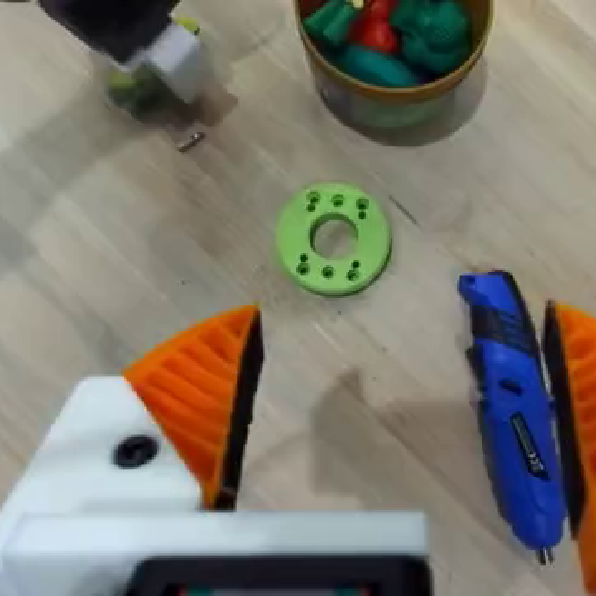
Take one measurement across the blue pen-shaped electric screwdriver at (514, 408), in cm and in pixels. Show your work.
Real size ~ 21.5 cm
Edge pixels: (490, 271), (542, 561)
Size in the image = sqrt((542 - 490)**2 + (561 - 271)**2) = 295 px
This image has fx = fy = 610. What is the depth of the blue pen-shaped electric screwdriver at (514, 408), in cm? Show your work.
Distance = focal length * real size / size in the image = 610 * 21.5 / 295 = 44.5 cm
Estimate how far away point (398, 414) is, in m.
0.470
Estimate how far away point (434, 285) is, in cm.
48.7
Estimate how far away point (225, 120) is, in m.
0.500
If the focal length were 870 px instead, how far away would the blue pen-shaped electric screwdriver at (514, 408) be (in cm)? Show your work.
Distance = focal length * real size / size in the image = 870 * 21.5 / 295 = 63.4 cm
